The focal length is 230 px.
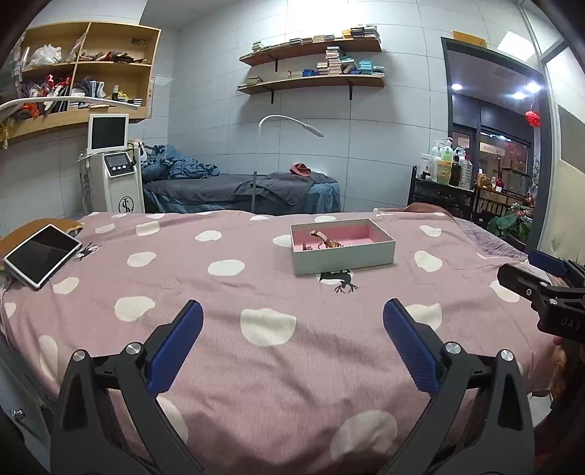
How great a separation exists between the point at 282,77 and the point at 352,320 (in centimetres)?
184.0

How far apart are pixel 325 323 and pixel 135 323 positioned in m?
0.257

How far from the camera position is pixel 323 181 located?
4.406 ft

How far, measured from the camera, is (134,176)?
1.230m

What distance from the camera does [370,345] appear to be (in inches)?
8.58

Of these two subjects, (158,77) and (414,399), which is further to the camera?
(158,77)

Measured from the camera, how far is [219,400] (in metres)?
0.163

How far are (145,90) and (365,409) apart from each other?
2.179 metres

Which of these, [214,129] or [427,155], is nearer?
[427,155]

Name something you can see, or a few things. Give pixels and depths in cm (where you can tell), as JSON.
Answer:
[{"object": "tan strap", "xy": [319, 234], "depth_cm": 44.7}, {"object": "treatment machine", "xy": [113, 172], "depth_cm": 105.4}, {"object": "massage bed", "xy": [241, 190], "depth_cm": 118.4}, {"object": "floor lamp", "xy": [314, 130], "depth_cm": 125.7}, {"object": "tablet", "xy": [42, 254]}, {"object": "pink polka-dot bedspread", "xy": [219, 292], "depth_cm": 33.0}]

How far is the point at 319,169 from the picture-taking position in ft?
5.597

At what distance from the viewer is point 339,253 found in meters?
0.401

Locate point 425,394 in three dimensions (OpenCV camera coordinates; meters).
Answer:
(0.129, 0.154, 0.148)

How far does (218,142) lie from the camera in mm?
2092

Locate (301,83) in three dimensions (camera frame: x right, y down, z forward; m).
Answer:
(0.076, -1.183, 1.460)

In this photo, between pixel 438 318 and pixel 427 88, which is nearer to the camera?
pixel 438 318

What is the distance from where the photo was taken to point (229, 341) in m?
0.235

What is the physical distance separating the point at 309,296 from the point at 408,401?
21.7cm
